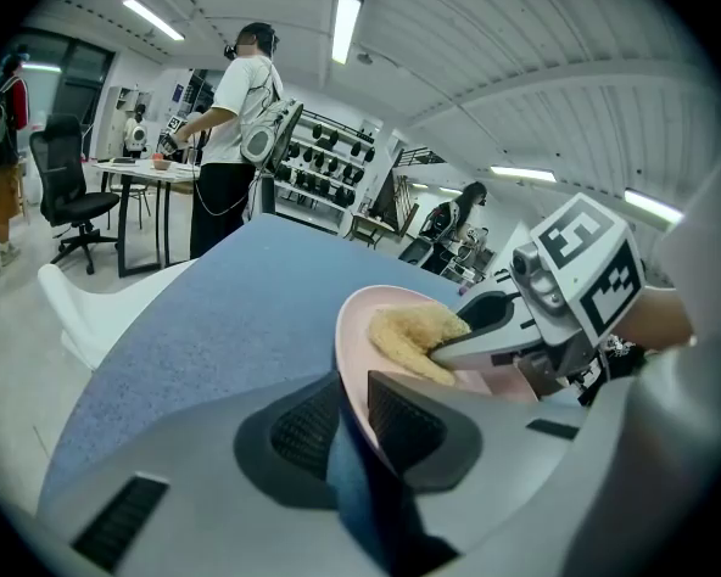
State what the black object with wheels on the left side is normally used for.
Sitting at a desk
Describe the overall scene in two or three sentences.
A wide-angle view shows hand-held grippers working at a blue table in a bright indoor workspace, with a pink plate holding a light brown, crumbly-looking item. In the background, several people stand around the room, including one in a white shirt wearing a backpack-like device. Desks, chairs and shelves fill the space under ceiling strip lights.
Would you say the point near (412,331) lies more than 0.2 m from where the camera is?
Nope.
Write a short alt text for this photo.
Grippers handle a pink plate and a tan, curved item at a blue table while people work in the room behind.
